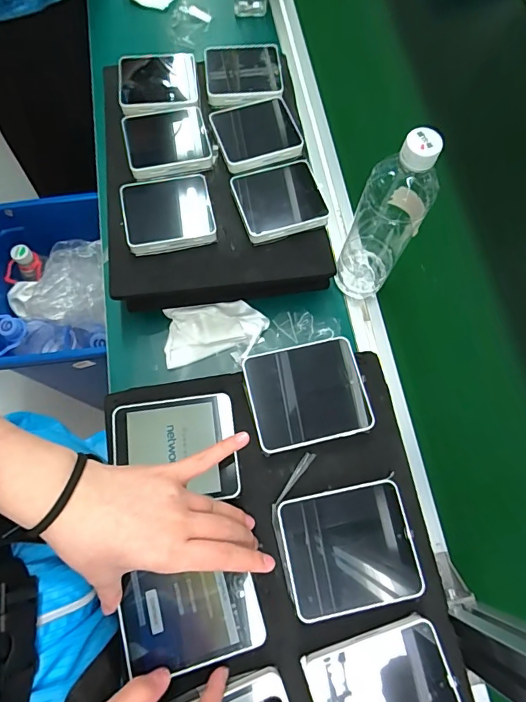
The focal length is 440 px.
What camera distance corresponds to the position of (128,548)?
26.7 centimetres

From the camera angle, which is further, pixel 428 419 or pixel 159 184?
pixel 428 419

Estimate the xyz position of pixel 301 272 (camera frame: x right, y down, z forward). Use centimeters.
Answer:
(4.3, -8.8, 48.8)

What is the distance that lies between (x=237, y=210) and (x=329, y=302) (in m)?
0.161

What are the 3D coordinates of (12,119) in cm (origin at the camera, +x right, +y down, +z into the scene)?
(-60.0, -55.3, 104.1)

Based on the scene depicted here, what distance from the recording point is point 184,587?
320 mm

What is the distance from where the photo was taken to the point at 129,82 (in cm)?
58.3

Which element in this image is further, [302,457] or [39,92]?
[39,92]

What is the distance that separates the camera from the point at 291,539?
13.11 inches

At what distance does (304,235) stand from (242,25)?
1.584 feet

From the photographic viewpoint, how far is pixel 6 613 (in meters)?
0.267

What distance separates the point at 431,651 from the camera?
1.026 feet

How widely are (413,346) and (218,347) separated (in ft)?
0.894

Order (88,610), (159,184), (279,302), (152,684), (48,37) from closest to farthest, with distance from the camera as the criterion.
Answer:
1. (152,684)
2. (88,610)
3. (159,184)
4. (279,302)
5. (48,37)

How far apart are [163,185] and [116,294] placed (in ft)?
0.466

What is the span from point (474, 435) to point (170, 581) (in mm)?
463

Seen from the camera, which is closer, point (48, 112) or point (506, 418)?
point (506, 418)

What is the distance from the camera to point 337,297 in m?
0.554

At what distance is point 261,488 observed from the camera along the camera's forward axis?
35.9cm

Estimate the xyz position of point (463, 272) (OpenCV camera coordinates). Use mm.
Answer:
(262, -103, 569)

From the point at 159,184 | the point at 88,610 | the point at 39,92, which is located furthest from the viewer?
the point at 39,92

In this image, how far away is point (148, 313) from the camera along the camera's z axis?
0.532 metres

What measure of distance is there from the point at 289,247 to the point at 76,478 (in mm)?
338
